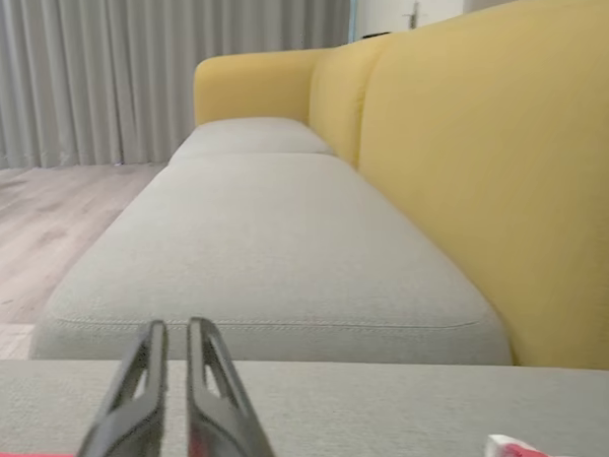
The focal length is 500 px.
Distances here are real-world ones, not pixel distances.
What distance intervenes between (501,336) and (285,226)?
324 millimetres

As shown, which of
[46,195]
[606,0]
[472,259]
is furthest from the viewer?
[46,195]

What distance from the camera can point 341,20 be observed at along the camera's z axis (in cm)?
349.5

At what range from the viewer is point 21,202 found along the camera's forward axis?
242.9cm

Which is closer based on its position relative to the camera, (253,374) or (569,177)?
(253,374)

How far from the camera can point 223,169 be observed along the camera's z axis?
4.138ft

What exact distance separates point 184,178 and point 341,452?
3.168ft

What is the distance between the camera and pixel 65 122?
3.427 meters

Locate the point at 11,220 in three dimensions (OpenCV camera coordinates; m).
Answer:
(-1.344, -0.057, 2.111)

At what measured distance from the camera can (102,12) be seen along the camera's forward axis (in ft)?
10.796

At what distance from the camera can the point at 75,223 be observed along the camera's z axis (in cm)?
205.3

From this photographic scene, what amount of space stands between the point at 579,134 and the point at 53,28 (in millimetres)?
3567

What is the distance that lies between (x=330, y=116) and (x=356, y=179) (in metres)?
0.825

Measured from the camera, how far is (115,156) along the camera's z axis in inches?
138.99

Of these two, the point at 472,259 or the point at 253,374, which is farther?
the point at 472,259

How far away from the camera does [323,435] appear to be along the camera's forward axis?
0.307 m

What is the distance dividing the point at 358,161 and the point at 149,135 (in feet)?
7.738

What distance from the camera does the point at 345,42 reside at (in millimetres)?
3527

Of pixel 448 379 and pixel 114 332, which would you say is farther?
pixel 114 332

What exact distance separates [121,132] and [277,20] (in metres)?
1.264

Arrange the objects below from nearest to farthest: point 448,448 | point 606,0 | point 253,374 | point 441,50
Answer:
1. point 448,448
2. point 253,374
3. point 606,0
4. point 441,50

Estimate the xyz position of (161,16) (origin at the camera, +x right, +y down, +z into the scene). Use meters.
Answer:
(-0.933, -1.396, 3.346)

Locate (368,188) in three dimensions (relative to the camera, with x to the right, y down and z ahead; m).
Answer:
(0.124, -0.079, 1.114)
